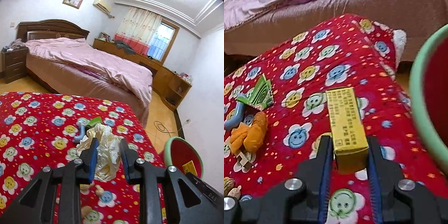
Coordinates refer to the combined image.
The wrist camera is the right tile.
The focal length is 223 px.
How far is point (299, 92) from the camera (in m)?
0.321
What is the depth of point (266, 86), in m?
0.347
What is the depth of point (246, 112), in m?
0.344
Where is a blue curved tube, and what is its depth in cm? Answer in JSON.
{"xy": [235, 116], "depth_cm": 32.6}
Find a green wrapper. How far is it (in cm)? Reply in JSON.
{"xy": [261, 94], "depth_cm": 34.6}
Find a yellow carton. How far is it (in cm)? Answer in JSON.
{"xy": [347, 125], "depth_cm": 11.2}
